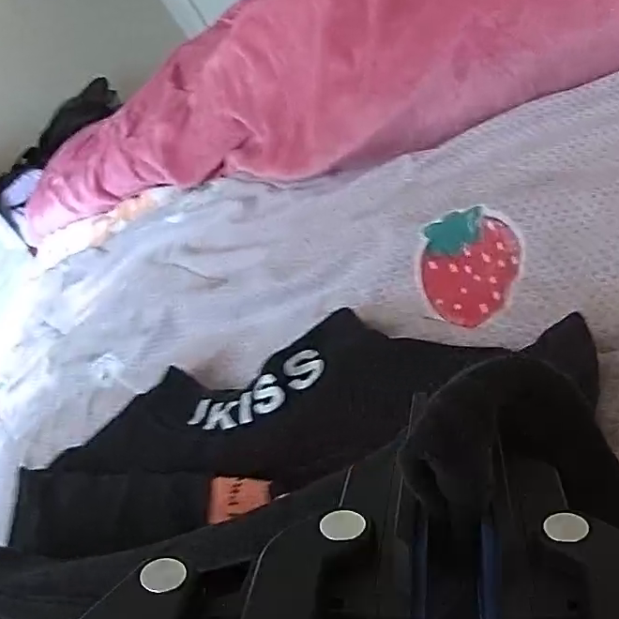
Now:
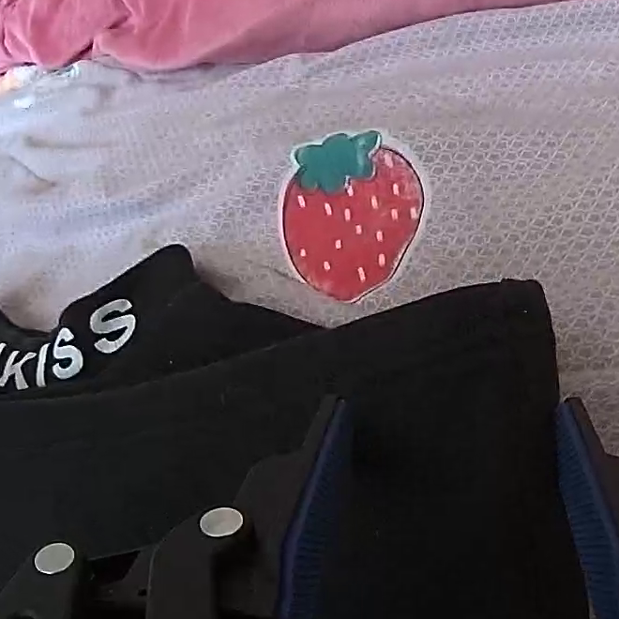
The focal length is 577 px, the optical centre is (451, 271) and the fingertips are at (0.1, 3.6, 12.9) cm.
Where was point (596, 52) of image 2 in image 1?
out of view
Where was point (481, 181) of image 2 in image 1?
[559, 229]
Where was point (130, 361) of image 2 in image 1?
[321, 391]
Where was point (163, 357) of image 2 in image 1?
[347, 384]
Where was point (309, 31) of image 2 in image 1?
[414, 134]
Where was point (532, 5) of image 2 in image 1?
[580, 85]
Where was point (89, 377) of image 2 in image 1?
[288, 408]
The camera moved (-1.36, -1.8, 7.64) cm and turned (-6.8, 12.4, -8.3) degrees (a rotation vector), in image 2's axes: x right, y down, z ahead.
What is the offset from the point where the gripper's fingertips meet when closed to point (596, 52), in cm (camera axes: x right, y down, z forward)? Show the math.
Same point in image 1: out of view, so can't triangulate
Depth ≈ 23.6 cm
Right of the camera ≈ 6.4 cm
Down from the camera ≈ -9.6 cm
From the fingertips = (right, down, depth) − fingertips = (6.4, -9.6, 23.6) − (0.1, 3.6, 12.9) = (6.3, -13.2, 10.7) cm
If I closed now, would that point be between the fingertips? no
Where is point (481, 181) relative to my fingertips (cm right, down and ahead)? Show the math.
Same point in image 1: (559, 229)
Lens distortion: small
With the camera's turn undone = (559, 229) rotated by (6.8, -12.4, 8.3) degrees = (444, 168)
Disparity in x = 444 − 481 = -37 px
Pixels from centre = 444 − 451 = -7 px
Depth = (focal length × move right − pixels from centre × move ahead) / disparity = (577 × (-1.36) − (-7) × 7.64) / (-37) = (-784.72 − (-53.48)) / (-37) = -731.24 / (-37) = 19.8 cm
Right of the camera = (x − centre x) × depth / focal length = (481 − 451) × 19.8 / 577 = 1.0 cm
Down from the camera = (y − centre y) × depth / focal length = (181 − 271) × 19.8 / 577 = -3.1 cm
From the fingertips = (right, down, depth) − fingertips = (1.0, -3.1, 19.8) − (0.1, 3.6, 12.9) = (0.9, -6.7, 6.9) cm
If I closed now, would that point be between the fingertips? no
